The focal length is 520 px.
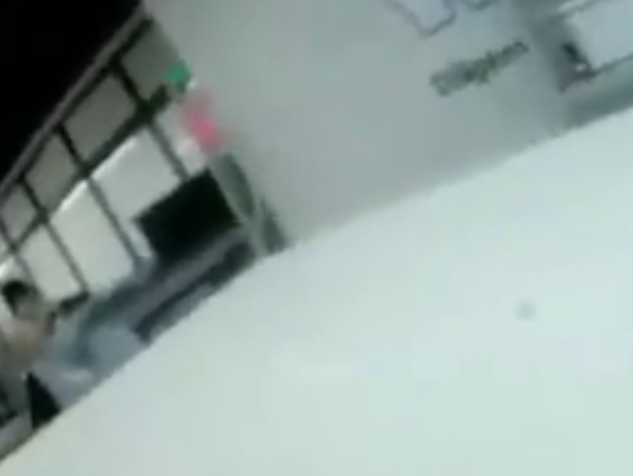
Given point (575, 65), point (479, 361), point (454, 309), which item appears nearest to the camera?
point (479, 361)

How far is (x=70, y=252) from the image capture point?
4.816 m

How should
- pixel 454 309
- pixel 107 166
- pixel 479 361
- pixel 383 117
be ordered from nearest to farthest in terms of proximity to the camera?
pixel 479 361 → pixel 454 309 → pixel 383 117 → pixel 107 166

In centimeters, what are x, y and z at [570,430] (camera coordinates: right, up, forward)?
(11.4, -7.7, 19.8)

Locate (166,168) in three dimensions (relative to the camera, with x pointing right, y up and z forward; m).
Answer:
(-1.186, 0.575, 4.069)

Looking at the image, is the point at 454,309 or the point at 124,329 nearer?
the point at 454,309

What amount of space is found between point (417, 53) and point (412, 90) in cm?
19.6

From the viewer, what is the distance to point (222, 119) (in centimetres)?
294.8

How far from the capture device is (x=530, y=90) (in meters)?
2.329

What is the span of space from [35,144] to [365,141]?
341.3 cm

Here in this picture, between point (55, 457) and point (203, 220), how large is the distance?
329.3cm

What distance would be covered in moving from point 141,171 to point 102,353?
223.5cm

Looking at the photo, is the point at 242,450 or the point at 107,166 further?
the point at 107,166

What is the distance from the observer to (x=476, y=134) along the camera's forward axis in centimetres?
254.2

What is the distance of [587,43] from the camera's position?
5.902 feet

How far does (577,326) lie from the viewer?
271 mm

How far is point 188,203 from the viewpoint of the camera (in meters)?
3.760

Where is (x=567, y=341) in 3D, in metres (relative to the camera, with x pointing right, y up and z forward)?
(0.141, -0.051, 0.263)

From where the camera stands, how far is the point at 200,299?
2.588 metres

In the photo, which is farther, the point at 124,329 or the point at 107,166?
the point at 107,166

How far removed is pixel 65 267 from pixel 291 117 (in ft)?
10.908

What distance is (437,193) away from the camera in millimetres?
865

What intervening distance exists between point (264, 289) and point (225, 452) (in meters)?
0.513
